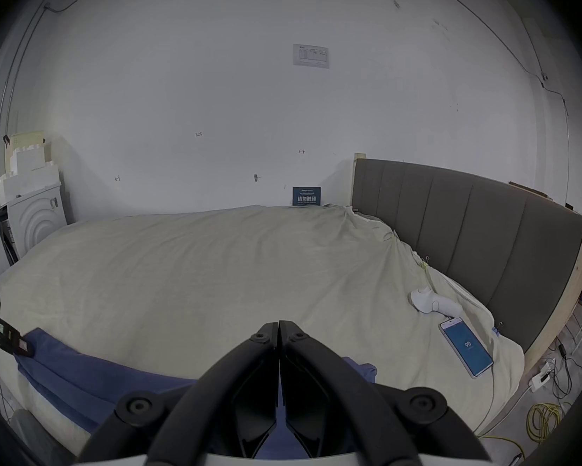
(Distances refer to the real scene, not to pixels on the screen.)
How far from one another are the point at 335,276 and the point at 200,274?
0.36 metres

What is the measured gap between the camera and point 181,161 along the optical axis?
3.410ft

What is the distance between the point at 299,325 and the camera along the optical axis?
1.170ft

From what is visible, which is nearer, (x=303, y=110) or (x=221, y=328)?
(x=221, y=328)

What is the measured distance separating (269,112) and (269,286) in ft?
3.26

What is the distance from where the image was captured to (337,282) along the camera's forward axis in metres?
0.47

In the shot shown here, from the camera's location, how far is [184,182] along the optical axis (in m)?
1.09

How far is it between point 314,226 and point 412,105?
1.21 meters

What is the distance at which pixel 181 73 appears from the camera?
831 millimetres

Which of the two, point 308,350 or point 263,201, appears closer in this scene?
point 308,350

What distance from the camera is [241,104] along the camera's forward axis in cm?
97.5

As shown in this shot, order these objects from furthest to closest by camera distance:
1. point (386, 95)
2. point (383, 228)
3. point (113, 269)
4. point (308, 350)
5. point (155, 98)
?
point (386, 95), point (155, 98), point (383, 228), point (113, 269), point (308, 350)

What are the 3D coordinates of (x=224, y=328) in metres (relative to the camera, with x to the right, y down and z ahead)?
(-0.126, 0.183, 0.341)

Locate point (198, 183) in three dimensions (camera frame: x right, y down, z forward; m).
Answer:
(-0.558, -0.300, 1.105)

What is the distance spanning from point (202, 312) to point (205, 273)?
151 mm

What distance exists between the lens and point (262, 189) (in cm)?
117.8

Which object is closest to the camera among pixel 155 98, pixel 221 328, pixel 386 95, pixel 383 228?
pixel 221 328

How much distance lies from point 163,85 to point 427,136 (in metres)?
1.83

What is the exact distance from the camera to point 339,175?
1.20 meters

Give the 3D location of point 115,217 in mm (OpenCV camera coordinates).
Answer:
(-1250, -117, 1054)

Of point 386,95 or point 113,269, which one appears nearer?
point 113,269

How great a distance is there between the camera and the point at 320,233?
752 mm

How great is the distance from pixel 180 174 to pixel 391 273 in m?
1.20
